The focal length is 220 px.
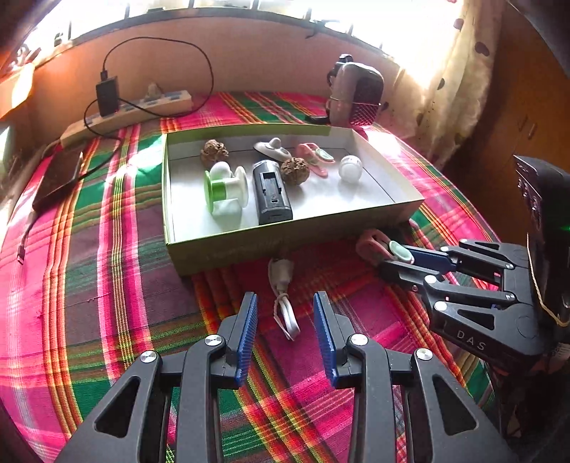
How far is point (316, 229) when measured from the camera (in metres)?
0.154

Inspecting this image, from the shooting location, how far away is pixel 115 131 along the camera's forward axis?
0.245 m

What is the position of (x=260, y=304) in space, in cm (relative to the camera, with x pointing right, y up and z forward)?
(-1.5, -4.0, 13.6)

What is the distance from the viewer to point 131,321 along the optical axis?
108 millimetres

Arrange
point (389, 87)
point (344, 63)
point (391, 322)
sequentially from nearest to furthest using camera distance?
point (391, 322), point (344, 63), point (389, 87)

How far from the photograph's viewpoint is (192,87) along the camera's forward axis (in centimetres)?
36.4

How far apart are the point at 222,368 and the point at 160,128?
0.328 meters

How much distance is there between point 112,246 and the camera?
0.135 metres

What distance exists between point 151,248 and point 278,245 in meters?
0.095

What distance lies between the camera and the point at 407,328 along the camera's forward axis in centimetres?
14.2

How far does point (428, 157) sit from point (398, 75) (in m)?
0.338

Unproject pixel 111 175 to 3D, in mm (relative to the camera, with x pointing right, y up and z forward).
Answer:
(-194, 75, 180)

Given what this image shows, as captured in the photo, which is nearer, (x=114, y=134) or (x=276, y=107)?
(x=114, y=134)

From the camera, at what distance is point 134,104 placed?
0.242 metres

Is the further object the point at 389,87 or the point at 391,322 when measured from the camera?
the point at 389,87

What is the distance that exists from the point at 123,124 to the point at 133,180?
0.187 meters

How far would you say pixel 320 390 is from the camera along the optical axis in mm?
108

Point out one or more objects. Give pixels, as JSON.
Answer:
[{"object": "white coiled cable", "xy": [283, 299]}]
